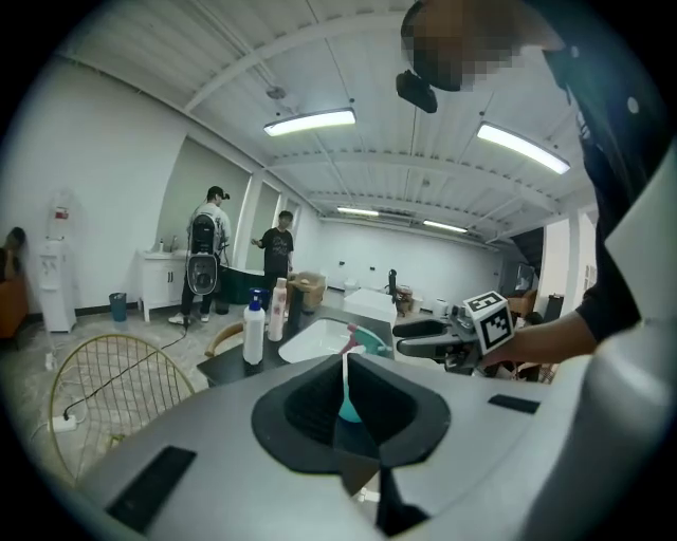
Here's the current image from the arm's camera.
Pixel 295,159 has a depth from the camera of 2.45 m.
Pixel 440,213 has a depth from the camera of 3.18 m.
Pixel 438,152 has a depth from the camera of 1.65 m.
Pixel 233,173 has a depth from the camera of 2.26 m.
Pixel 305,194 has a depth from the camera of 3.93 m.
